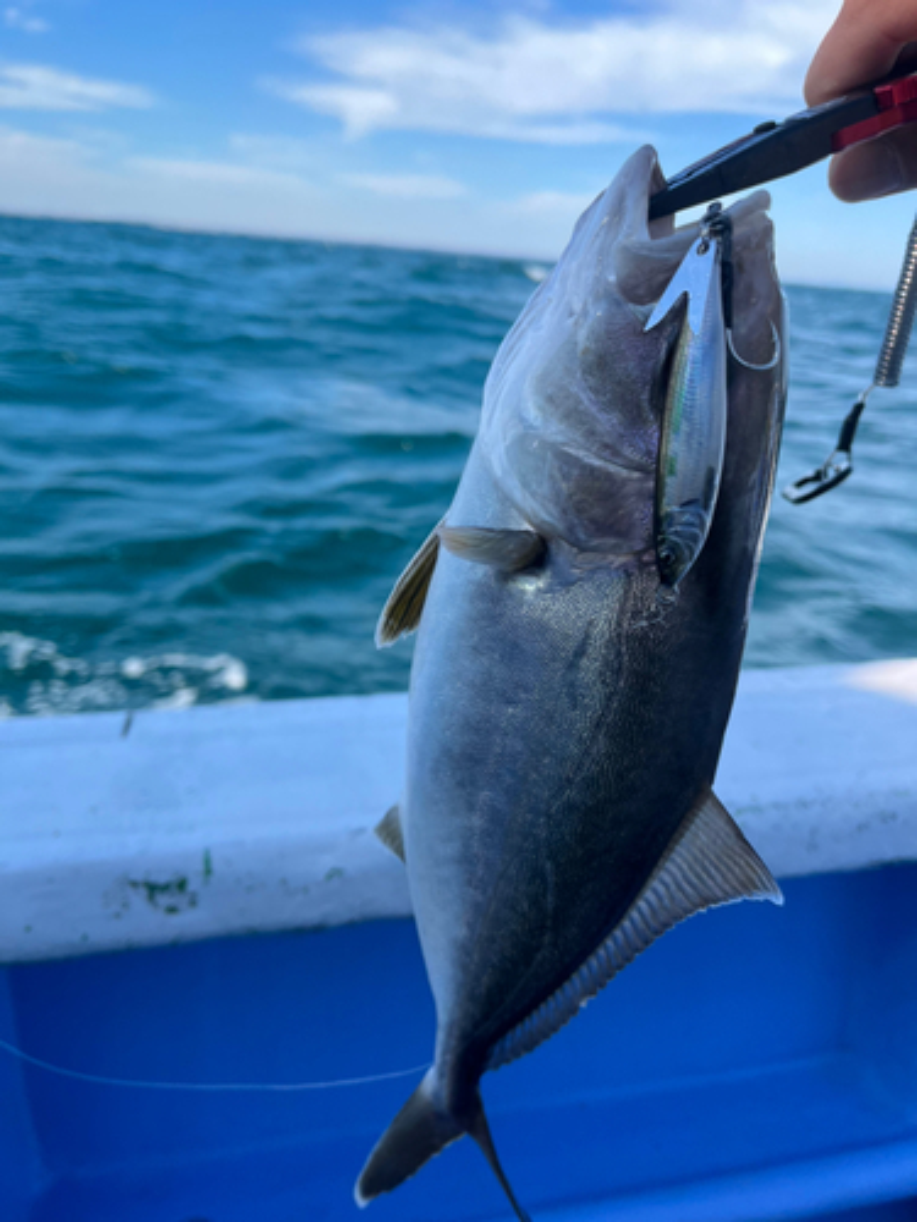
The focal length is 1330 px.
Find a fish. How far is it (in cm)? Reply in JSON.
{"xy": [575, 661], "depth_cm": 39.0}
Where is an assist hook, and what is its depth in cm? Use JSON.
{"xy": [727, 277], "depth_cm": 38.4}
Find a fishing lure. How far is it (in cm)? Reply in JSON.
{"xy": [693, 402], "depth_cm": 36.6}
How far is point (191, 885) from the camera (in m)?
0.535
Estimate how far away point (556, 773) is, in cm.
39.8
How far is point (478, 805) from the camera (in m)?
0.413
